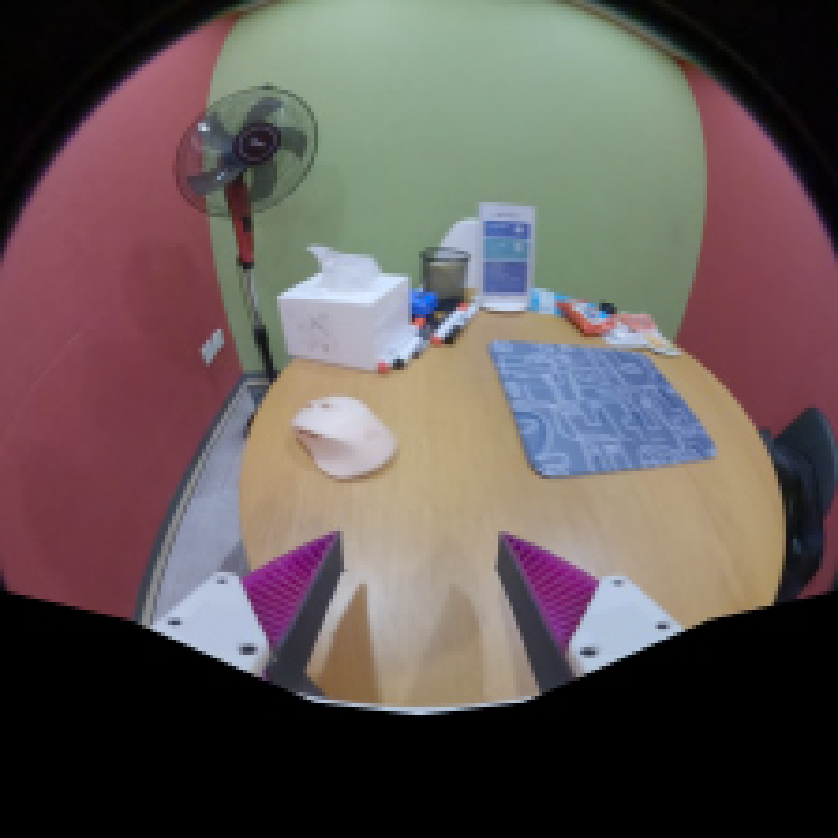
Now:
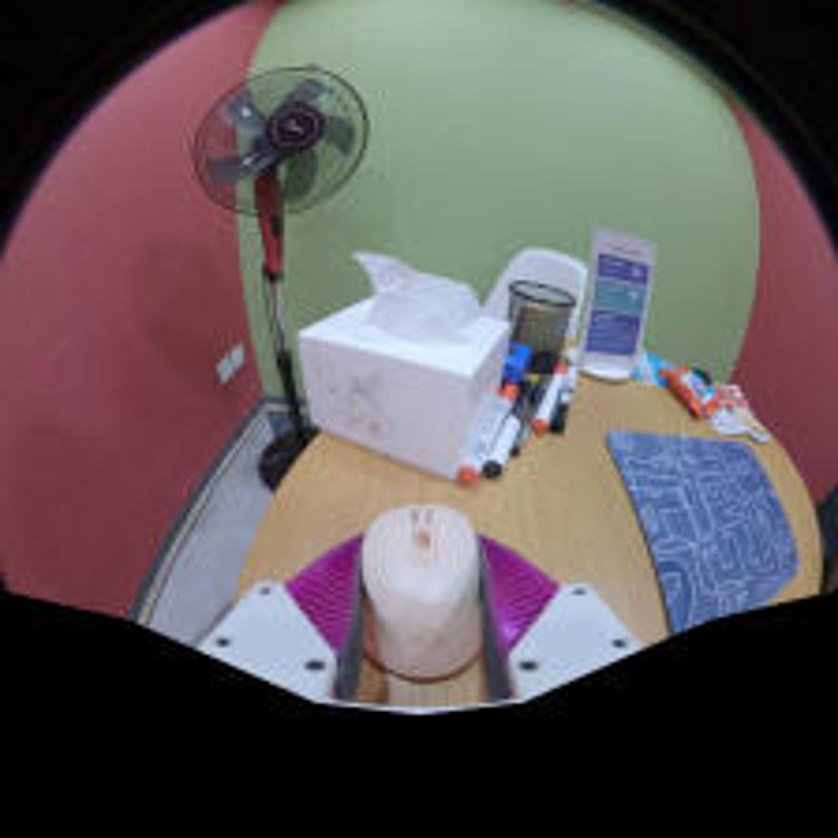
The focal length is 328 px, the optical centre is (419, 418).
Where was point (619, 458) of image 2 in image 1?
[496, 356]
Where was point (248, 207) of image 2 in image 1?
[221, 210]
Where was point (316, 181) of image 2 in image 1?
[277, 183]
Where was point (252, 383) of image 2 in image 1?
[232, 362]
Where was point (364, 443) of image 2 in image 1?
[321, 358]
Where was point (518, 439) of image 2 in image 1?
[418, 347]
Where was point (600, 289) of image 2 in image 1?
[489, 246]
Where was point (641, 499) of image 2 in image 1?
[508, 378]
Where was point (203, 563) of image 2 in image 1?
[204, 524]
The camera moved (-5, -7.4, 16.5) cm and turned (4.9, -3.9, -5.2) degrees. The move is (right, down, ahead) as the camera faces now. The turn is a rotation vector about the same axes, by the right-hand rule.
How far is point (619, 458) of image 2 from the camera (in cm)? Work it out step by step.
Same point in image 1: (496, 356)
Lens distortion: too large to triangulate
Estimated depth ≈ 26.8 cm
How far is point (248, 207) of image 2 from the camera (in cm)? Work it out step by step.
Same point in image 1: (221, 210)
Lens distortion: too large to triangulate
Estimated depth ≈ 59.4 cm
